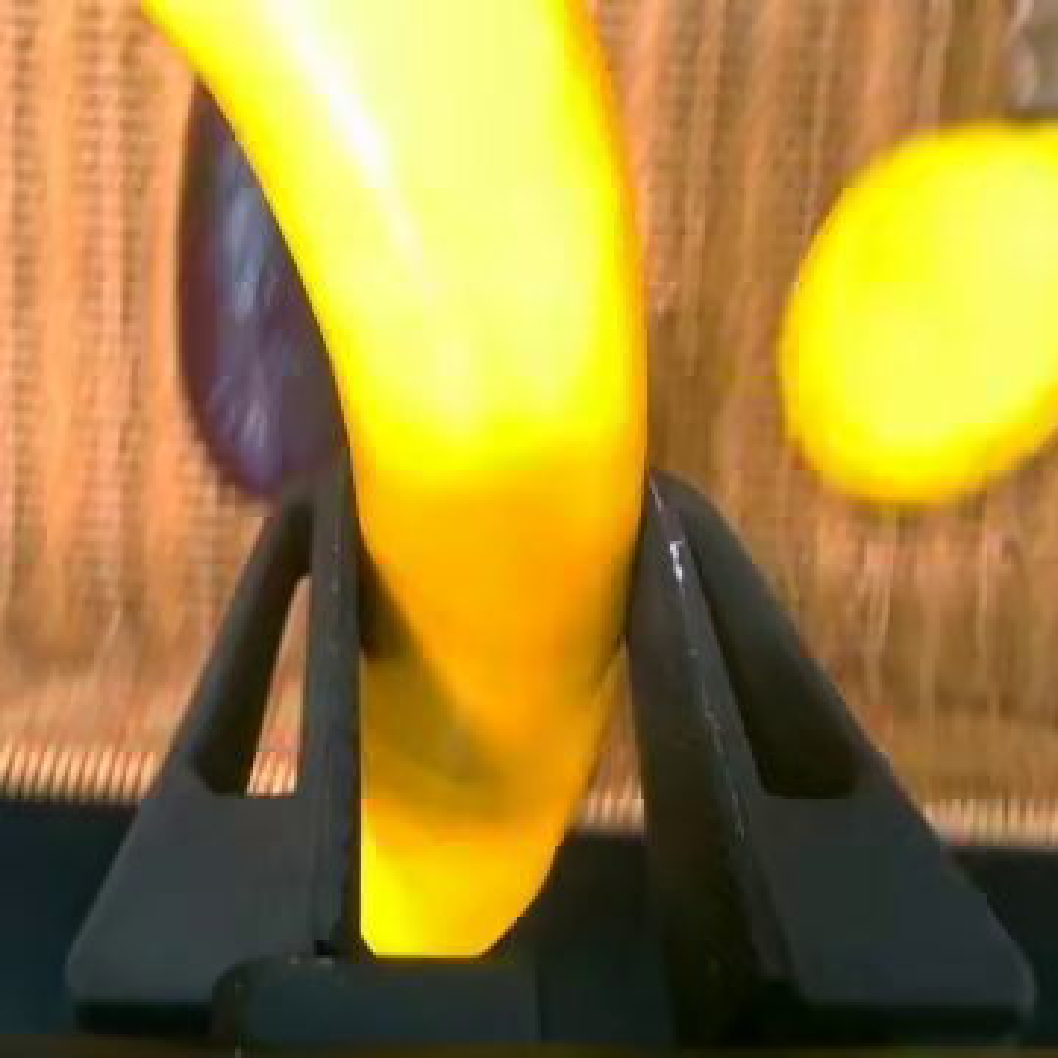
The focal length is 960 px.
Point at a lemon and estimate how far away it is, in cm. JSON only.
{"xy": [962, 295], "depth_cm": 18.7}
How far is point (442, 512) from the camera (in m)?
0.106
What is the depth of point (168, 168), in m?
0.236
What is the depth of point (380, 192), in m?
0.094
